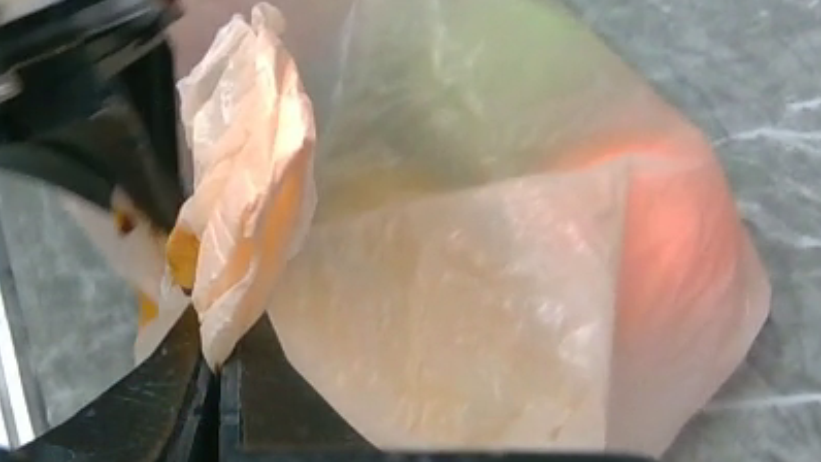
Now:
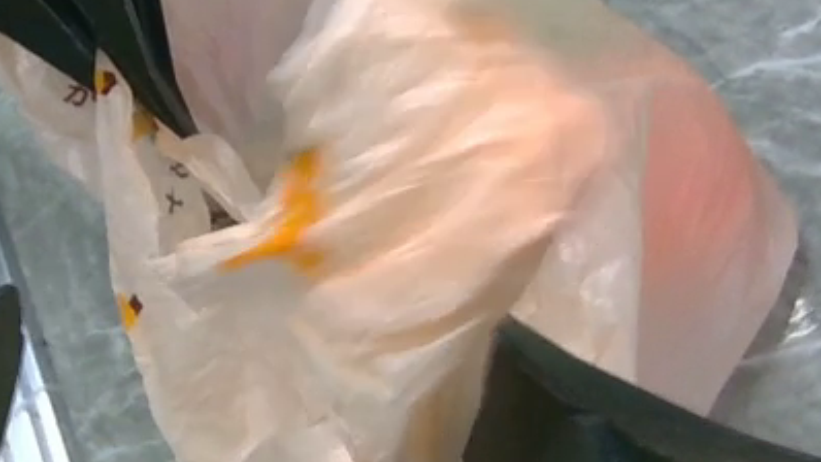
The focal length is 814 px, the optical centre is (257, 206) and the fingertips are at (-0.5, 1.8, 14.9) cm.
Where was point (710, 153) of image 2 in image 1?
[697, 225]
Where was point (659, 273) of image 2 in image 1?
[631, 336]
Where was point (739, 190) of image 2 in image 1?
[722, 261]
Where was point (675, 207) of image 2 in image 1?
[653, 277]
